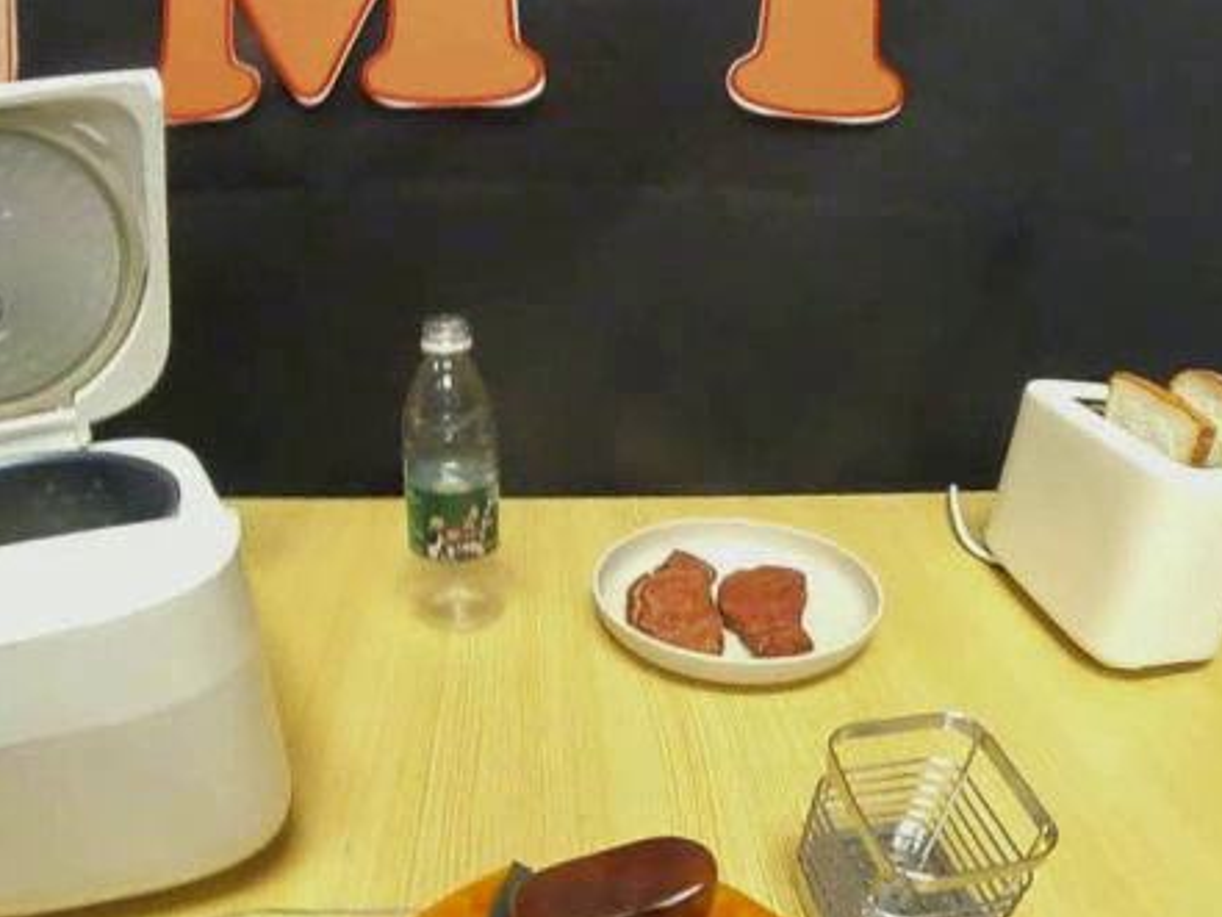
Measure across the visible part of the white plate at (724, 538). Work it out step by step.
Real span ≈ 19.5 cm
Edges: (597, 602), (882, 602)
Span in the image = 882 - 597 = 285 px
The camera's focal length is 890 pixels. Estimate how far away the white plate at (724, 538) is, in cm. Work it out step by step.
Distance = focal length * real span / span in the image = 890 * 19.5 / 285 = 60.9 cm
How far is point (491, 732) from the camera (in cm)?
46.6
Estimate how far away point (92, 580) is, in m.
0.28
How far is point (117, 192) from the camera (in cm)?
42.8
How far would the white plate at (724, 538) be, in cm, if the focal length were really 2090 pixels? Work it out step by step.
Distance = focal length * real span / span in the image = 2090 * 19.5 / 285 = 143.0 cm
